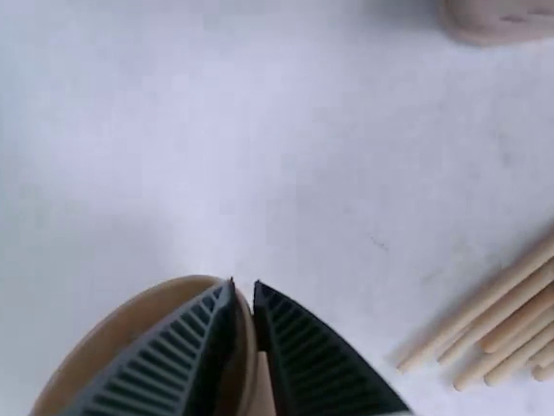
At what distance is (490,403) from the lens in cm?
19.0

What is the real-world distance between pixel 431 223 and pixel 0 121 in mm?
180

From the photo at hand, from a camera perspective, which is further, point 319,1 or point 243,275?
point 243,275

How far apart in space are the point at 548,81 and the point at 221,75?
11.6 cm

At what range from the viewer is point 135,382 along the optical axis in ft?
0.288

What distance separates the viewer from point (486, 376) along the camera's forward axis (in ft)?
0.603

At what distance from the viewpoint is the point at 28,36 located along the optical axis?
167 mm

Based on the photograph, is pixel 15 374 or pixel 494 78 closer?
pixel 494 78

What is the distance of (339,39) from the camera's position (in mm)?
157

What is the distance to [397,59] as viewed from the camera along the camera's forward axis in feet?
0.514

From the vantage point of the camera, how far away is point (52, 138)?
0.178 m

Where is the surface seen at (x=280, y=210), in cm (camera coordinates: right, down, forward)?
(0.1, 0.1, 17.7)

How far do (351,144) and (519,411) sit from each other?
13.8 cm

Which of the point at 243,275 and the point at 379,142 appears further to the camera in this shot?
the point at 243,275

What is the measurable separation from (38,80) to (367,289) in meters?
0.157

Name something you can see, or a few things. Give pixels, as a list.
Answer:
- paper cup (102, 346)

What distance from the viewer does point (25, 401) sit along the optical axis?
21.8 centimetres

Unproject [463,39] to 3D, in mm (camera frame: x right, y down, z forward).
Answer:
(63, -57, 150)
